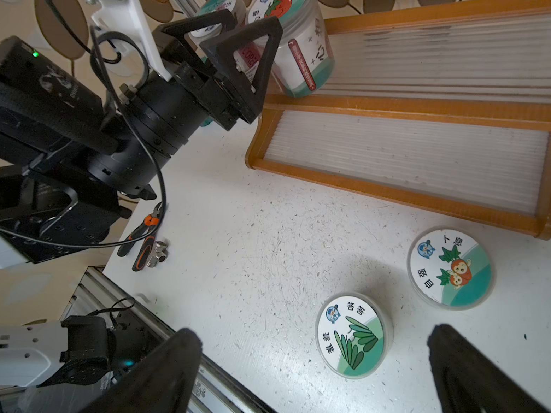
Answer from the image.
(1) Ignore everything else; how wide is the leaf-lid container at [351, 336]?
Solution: 0.079 metres.
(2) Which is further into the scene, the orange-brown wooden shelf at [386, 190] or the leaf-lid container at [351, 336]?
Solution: The orange-brown wooden shelf.
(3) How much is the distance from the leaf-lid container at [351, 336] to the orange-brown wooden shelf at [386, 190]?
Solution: 0.216 metres.
